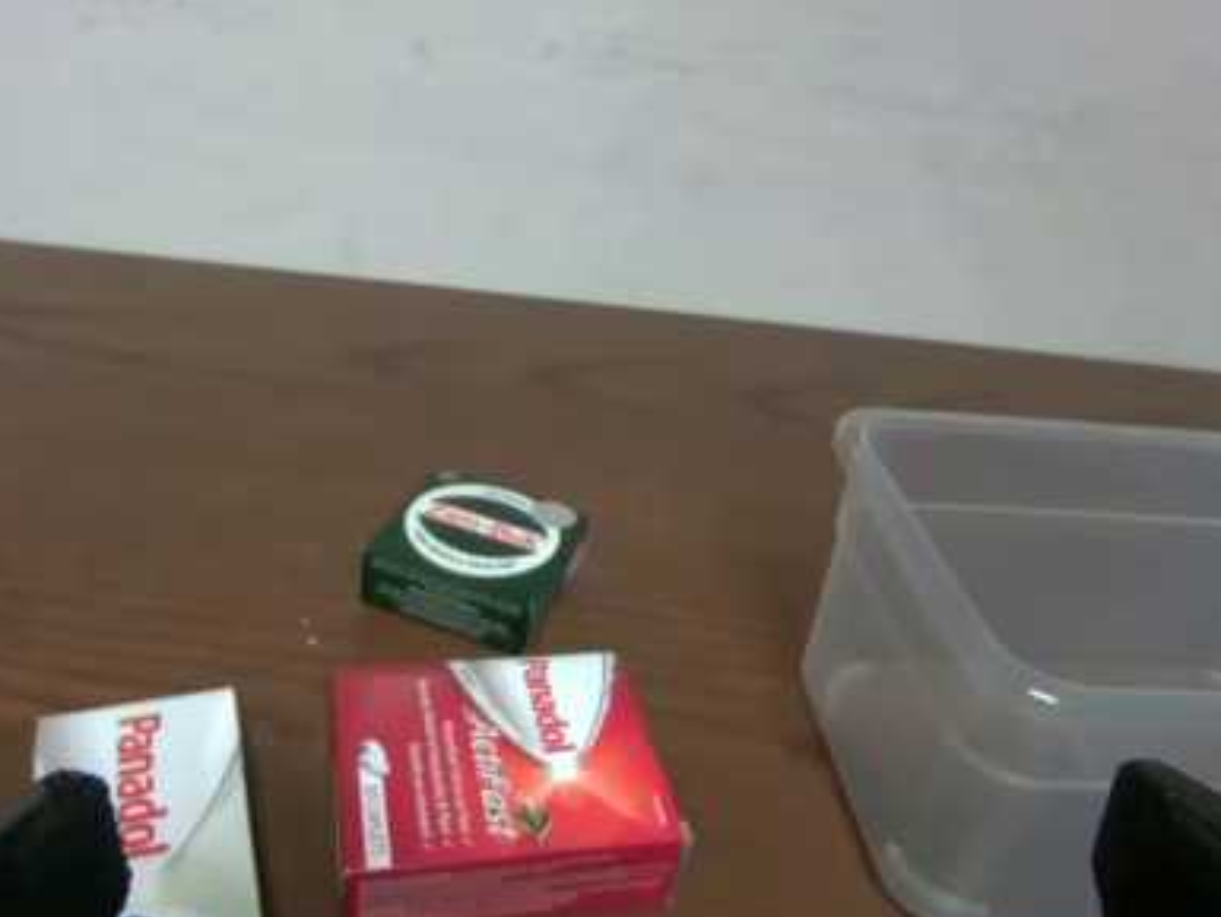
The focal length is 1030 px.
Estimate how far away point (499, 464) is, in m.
0.46
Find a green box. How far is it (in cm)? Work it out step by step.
Position in the image: (467, 563)
Opposite edges: (382, 523), (558, 587)
Size in the image = √((558 − 382)² + (587 − 523)²) = 187 px
Real size ≈ 6.7 cm
Depth = focal length × real size / size in the image = 1030 × 6.7 / 187 = 36.9 cm
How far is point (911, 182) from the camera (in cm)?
59.4
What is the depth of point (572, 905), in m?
0.27
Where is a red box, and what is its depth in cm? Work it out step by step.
Position in the image: (509, 823)
Opposite edges: (340, 808), (665, 783)
Size in the image = √((665 − 340)² + (808 − 783)²) = 326 px
Real size ≈ 8.5 cm
Depth = focal length × real size / size in the image = 1030 × 8.5 / 326 = 26.9 cm
